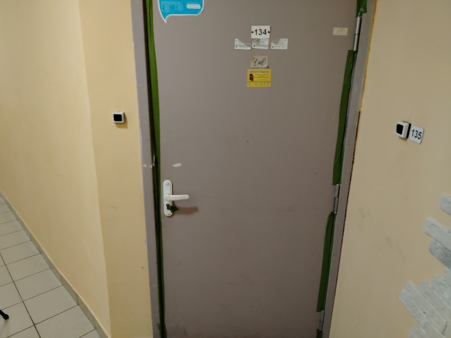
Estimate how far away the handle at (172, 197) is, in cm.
148.4
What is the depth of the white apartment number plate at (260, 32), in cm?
133.3
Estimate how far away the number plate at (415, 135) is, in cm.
106.0
